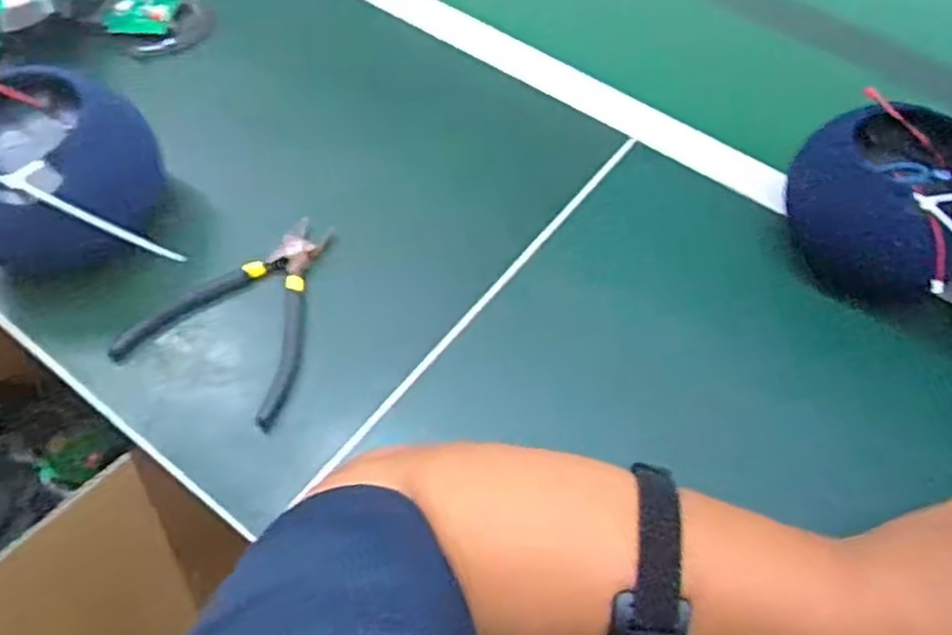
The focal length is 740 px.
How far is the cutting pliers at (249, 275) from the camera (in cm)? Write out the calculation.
Opposite edges: (110, 359), (332, 236)
Physical span across the view ≈ 17.6 cm
Apparent span = √((332 − 110)² + (359 − 236)²) = 254 px
Distance = focal length × physical span / apparent span = 740 × 17.6 / 254 = 51.3 cm
